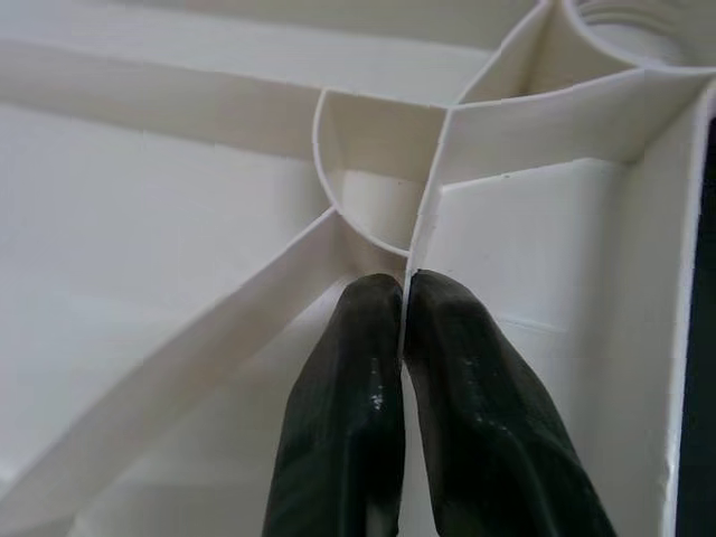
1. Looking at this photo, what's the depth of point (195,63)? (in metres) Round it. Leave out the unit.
0.15
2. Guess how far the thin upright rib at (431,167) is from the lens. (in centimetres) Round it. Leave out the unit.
12
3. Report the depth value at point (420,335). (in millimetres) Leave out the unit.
80
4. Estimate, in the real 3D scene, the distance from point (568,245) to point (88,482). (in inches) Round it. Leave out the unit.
5
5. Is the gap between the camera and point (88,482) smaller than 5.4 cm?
no
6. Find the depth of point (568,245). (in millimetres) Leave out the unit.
122
